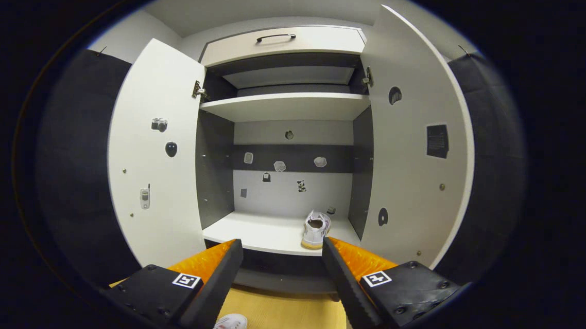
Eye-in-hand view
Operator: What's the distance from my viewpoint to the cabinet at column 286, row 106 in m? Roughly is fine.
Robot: 0.44
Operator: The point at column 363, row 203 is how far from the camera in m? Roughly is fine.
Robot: 0.45
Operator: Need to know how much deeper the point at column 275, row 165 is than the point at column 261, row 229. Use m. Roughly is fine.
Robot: 0.17
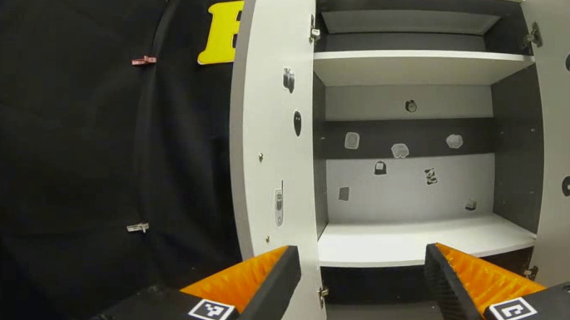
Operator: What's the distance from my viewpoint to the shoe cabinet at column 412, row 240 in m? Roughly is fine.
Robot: 0.53
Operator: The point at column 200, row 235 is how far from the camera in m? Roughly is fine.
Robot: 0.96
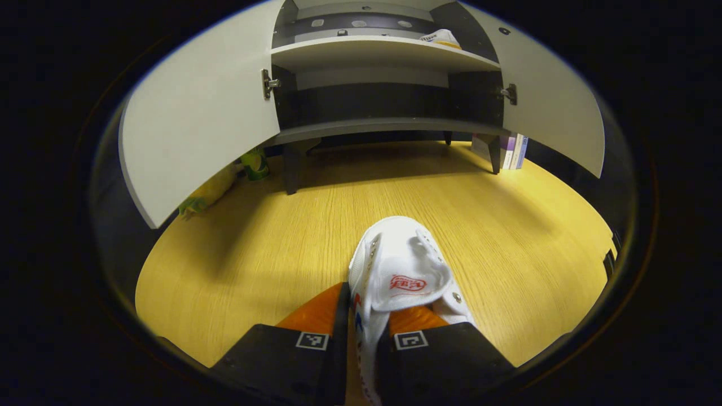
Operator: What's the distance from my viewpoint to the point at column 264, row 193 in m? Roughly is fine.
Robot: 0.35
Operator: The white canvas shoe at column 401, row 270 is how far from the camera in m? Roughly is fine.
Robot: 0.14
